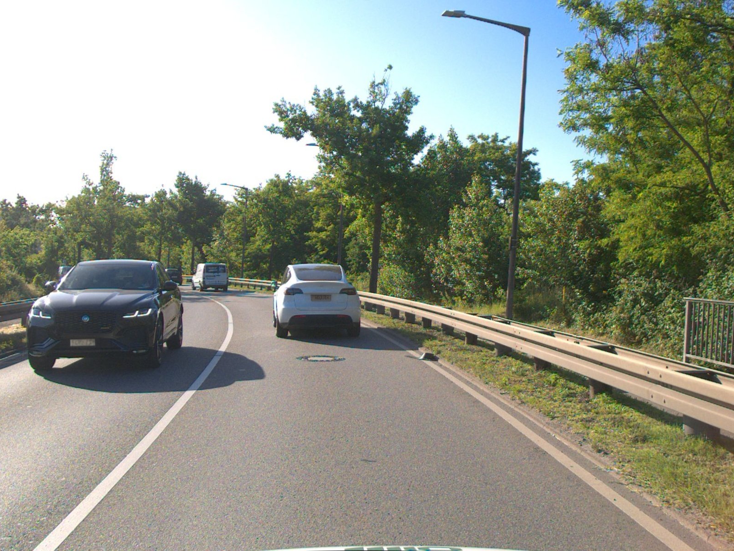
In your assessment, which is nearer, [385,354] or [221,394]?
[221,394]

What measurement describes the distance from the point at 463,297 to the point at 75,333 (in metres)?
26.0

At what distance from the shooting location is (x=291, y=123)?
26.8m

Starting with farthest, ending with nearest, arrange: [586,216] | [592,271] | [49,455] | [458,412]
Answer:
[586,216]
[592,271]
[458,412]
[49,455]

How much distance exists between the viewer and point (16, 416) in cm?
785

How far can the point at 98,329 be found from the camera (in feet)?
37.5

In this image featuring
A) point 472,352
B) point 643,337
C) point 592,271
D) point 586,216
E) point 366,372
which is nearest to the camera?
point 366,372

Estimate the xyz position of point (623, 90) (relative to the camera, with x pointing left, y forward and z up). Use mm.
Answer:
(-4577, 13197, 3146)

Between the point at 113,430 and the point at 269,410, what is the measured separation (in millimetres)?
1683

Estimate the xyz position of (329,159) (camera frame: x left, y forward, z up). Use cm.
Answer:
(142, 2779, 415)

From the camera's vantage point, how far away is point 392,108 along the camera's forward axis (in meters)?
27.0

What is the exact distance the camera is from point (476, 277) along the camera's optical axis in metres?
33.0

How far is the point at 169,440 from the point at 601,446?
3783mm

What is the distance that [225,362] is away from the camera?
1219 centimetres

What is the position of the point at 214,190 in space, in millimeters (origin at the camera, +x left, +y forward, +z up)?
(15045, 72953, 8010)

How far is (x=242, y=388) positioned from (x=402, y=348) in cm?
542

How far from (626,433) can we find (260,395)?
14.8 ft

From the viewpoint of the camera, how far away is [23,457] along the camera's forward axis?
6.21 m

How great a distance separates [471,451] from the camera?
20.7 ft

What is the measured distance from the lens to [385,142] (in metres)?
25.8

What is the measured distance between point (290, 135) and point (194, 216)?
153 feet

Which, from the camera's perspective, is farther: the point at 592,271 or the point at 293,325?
the point at 592,271

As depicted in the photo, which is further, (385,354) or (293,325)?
(293,325)
